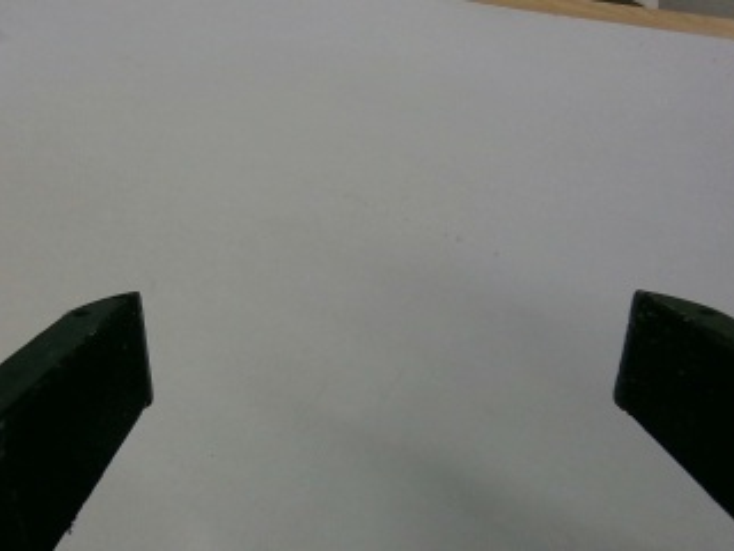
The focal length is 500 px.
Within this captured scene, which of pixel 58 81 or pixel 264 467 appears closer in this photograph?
pixel 264 467

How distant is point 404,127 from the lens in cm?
25.1

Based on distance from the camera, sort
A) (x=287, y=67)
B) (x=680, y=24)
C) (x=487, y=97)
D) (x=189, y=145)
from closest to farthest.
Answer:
(x=189, y=145) → (x=487, y=97) → (x=287, y=67) → (x=680, y=24)

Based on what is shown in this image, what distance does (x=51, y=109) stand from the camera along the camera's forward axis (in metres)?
0.265

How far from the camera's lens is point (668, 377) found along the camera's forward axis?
86 mm

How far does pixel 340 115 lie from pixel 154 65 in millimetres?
133

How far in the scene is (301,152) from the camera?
0.236 meters

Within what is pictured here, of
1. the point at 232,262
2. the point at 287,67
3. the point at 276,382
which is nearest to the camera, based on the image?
the point at 276,382

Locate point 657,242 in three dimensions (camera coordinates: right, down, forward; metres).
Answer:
(0.110, -0.013, 0.196)

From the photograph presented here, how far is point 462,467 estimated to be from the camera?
137mm

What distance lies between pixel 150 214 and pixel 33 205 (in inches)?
2.19

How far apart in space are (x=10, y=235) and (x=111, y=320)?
0.538ft

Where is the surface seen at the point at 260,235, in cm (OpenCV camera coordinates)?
(-4.3, -1.6, 19.8)

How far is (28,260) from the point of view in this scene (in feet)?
0.616

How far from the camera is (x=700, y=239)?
0.197 m

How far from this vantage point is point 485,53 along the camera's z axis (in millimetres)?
306

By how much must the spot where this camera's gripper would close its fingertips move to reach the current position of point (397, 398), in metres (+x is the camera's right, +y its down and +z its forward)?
(0.007, 0.030, 0.038)

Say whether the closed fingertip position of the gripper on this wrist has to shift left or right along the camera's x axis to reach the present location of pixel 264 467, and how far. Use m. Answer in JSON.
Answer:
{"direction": "left", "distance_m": 0.030}

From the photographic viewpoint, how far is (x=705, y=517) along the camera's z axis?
130 millimetres

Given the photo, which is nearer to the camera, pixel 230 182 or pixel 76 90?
pixel 230 182

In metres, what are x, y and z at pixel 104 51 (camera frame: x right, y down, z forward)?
(-0.172, -0.146, 0.313)

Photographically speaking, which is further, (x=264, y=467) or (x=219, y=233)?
(x=219, y=233)

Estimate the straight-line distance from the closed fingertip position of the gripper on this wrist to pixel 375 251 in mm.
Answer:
81

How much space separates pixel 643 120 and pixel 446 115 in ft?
0.318

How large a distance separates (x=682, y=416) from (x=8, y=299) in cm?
20.5

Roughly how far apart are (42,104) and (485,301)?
26.4 centimetres

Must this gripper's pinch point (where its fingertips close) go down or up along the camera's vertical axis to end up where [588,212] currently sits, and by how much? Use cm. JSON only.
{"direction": "up", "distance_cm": 3.2}
